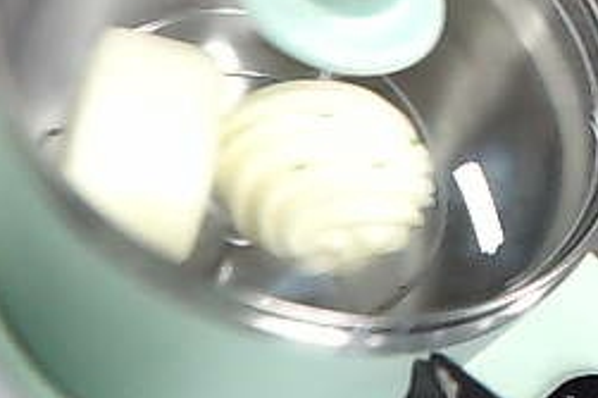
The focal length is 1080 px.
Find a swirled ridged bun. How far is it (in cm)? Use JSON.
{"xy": [325, 172], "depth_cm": 27.0}
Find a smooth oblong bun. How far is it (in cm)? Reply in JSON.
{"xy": [139, 137], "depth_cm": 26.1}
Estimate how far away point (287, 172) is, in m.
0.271
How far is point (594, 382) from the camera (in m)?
0.323
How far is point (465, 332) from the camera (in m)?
0.227
